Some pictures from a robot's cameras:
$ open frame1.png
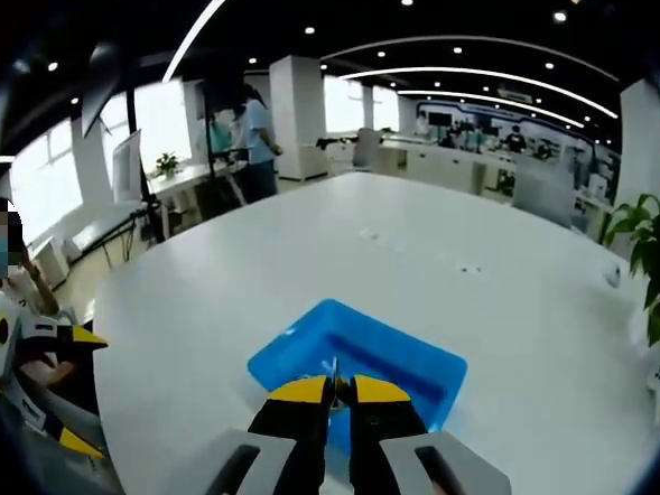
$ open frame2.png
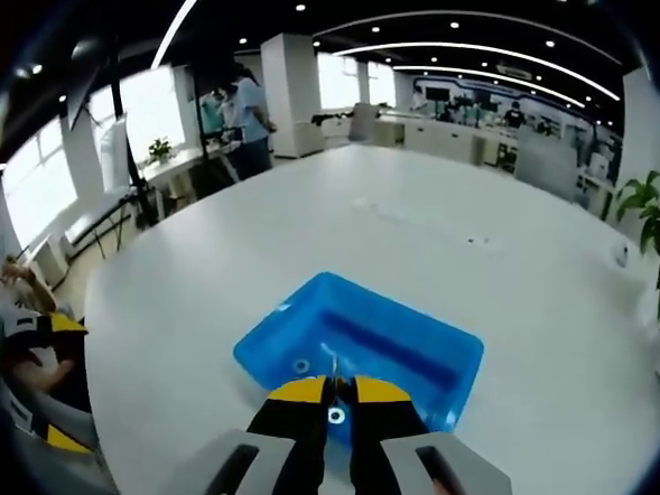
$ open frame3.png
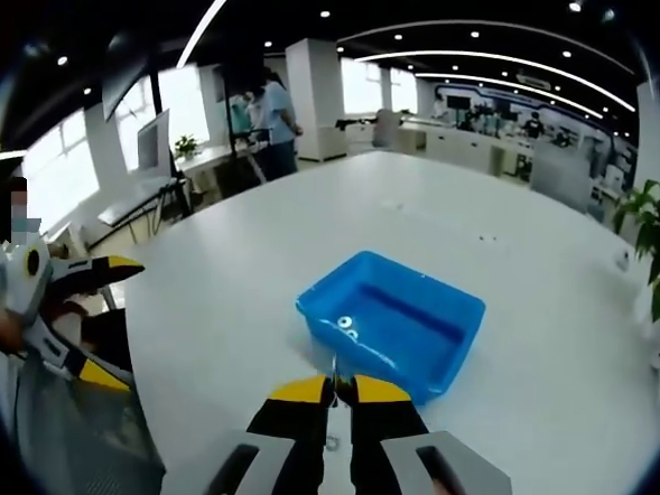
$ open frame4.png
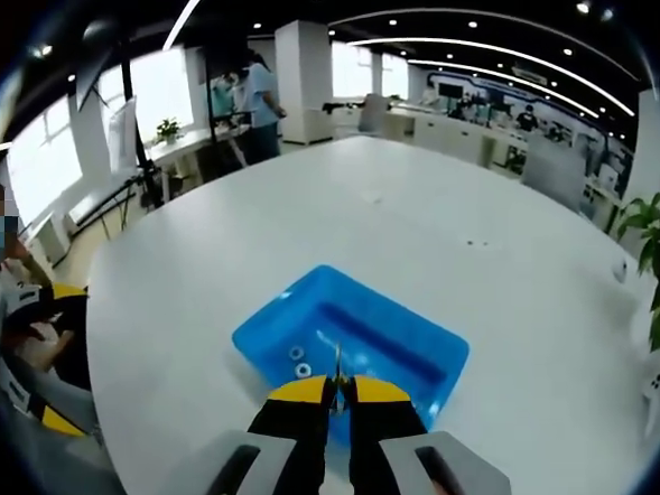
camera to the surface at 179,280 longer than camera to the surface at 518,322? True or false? True.
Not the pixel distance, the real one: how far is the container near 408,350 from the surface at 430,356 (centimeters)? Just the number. 2.4
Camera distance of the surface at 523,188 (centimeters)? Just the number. 58.8
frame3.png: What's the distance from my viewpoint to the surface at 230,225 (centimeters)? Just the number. 53.8
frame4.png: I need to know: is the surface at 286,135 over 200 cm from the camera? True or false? True.
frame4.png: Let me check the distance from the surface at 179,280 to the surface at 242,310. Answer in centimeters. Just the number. 13.7
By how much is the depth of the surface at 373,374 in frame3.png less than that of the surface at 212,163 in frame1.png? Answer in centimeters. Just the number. 130.1
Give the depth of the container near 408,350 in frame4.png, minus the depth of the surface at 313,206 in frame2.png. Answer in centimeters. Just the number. -28.9
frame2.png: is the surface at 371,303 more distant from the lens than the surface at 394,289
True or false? False.
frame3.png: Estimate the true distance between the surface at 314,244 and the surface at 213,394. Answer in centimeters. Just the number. 29.6
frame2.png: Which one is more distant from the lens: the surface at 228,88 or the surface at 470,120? surface at 470,120
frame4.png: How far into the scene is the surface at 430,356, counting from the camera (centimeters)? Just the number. 19.1
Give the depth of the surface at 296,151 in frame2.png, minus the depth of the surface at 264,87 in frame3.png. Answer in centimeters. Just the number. 201.7
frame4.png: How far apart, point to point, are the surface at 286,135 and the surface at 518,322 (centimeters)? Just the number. 420.1
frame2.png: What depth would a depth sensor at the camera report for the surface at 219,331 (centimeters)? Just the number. 24.5
